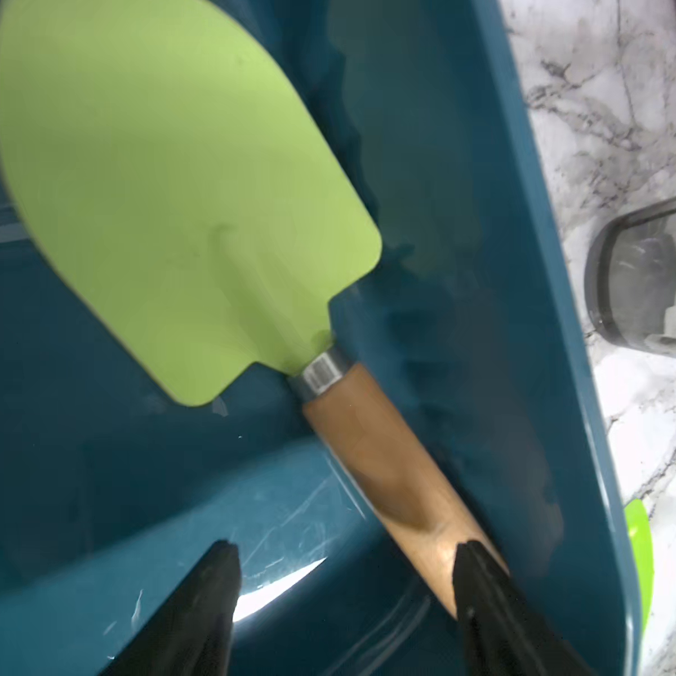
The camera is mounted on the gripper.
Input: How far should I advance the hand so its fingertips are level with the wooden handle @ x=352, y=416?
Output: About 2.4 cm
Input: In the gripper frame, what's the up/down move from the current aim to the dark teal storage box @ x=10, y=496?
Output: Up 1.7 cm
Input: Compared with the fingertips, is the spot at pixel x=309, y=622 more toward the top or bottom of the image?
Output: Bottom
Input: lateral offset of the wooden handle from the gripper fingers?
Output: Right 0.4 cm
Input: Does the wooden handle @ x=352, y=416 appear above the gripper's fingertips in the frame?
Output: Yes
